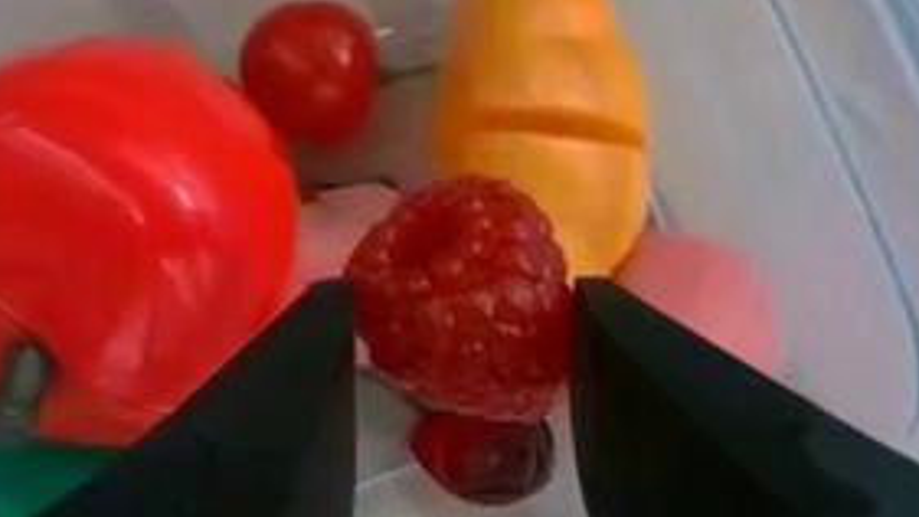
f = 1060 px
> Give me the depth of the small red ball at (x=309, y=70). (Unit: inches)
Approximately 7.3 inches
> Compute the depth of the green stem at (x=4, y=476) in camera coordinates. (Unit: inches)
Approximately 6.4 inches
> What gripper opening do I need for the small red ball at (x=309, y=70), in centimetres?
Approximately 2.5 centimetres
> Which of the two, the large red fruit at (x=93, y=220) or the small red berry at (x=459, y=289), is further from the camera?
The large red fruit
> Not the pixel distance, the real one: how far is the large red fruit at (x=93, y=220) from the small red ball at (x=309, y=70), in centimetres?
Approximately 6.0 centimetres
